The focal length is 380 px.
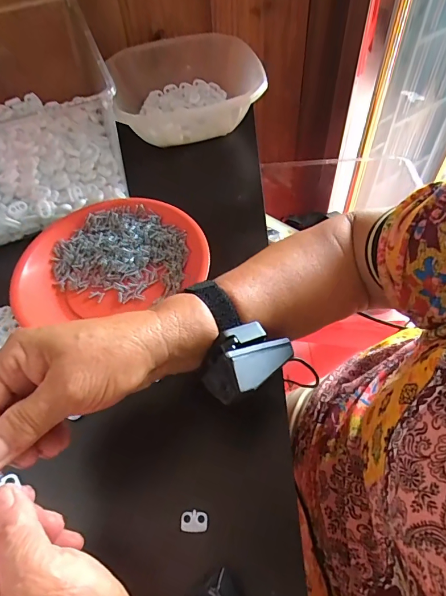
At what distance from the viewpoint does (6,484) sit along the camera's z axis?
0.665 ft

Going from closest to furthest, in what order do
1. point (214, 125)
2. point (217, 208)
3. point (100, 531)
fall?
point (100, 531) → point (217, 208) → point (214, 125)

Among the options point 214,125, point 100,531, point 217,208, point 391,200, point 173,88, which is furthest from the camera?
point 391,200

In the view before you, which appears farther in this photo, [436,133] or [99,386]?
[436,133]

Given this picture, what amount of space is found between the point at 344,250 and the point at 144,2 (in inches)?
19.59

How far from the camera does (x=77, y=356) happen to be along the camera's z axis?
21.7 cm

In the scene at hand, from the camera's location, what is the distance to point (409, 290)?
274 mm

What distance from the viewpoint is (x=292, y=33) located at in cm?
65.3

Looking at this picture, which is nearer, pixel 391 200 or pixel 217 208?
pixel 217 208

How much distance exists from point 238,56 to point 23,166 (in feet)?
1.110

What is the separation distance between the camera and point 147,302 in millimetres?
385

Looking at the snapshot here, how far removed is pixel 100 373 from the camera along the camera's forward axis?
0.715 ft

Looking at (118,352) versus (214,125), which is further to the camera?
(214,125)

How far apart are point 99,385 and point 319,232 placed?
0.704 ft

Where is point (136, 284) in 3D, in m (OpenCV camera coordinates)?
(-0.090, -0.014, 0.396)

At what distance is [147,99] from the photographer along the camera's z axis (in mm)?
570

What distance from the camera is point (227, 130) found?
0.532m

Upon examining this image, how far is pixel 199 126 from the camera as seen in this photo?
53.2 centimetres

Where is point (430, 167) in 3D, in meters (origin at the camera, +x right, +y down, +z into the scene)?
(0.547, -0.342, 1.002)

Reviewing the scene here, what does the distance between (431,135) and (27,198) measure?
0.902m

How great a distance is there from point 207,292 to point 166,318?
0.124ft

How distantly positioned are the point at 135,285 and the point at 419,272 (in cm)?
26.3

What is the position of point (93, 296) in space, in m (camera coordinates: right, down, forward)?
(-0.134, -0.002, 0.393)
